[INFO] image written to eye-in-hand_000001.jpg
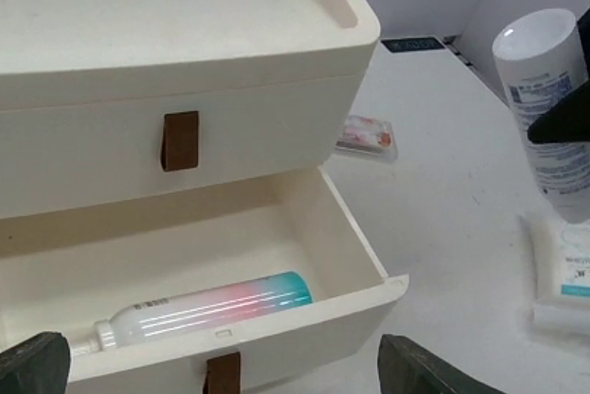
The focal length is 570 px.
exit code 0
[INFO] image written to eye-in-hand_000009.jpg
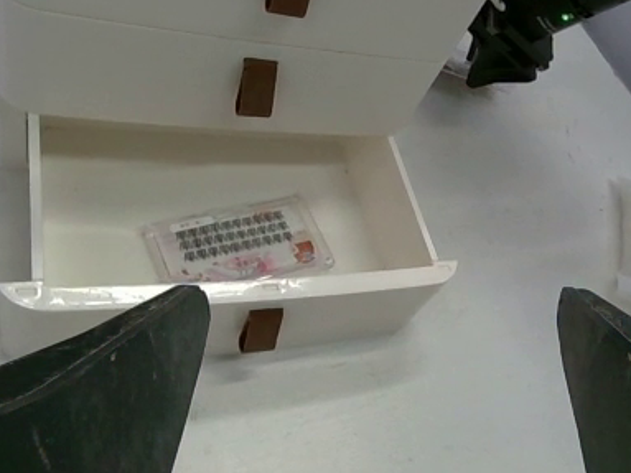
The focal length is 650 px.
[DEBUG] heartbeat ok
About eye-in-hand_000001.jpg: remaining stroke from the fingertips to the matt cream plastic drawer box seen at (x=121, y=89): 178 millimeters.
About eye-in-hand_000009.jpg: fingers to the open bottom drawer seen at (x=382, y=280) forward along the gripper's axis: 150 millimeters.
